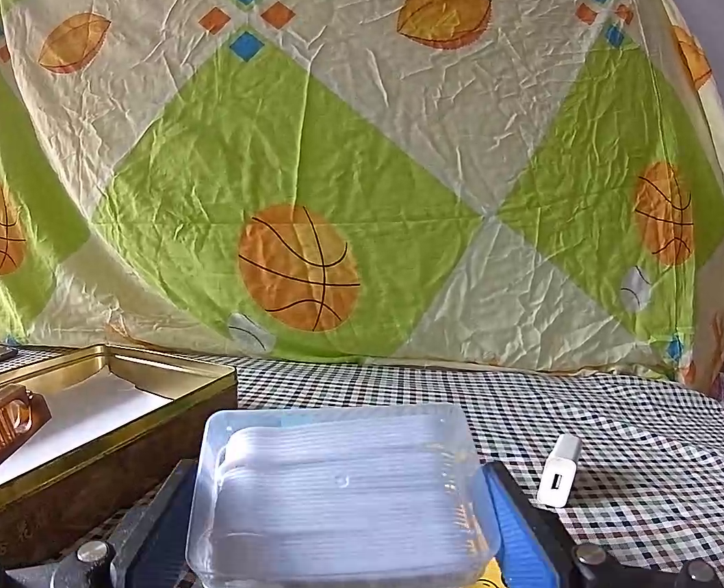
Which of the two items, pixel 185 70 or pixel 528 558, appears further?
pixel 185 70

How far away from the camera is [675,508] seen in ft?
0.72

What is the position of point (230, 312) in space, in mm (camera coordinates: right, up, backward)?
(-174, -22, -539)

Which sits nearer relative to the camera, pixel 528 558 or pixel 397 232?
pixel 528 558

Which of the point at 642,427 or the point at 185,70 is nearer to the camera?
the point at 642,427

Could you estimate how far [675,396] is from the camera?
17.39 inches

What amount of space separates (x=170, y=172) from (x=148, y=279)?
153mm

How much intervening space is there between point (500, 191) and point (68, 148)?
61.8cm

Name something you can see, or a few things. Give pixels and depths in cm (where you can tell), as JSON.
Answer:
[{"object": "white USB charger", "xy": [559, 472], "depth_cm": 24.2}, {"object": "clear rectangular plastic box", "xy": [335, 499]}]

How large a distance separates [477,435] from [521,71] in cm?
48.8

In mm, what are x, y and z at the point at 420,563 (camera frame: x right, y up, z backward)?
(15, -63, -85)

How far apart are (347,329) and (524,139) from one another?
354 millimetres

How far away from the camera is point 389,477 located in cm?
10.6

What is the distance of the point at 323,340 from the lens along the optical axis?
0.54 meters

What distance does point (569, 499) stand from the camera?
0.25m

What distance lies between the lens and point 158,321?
1.819ft

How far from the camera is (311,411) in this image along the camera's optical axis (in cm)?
12.3

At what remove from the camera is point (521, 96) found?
1.676ft
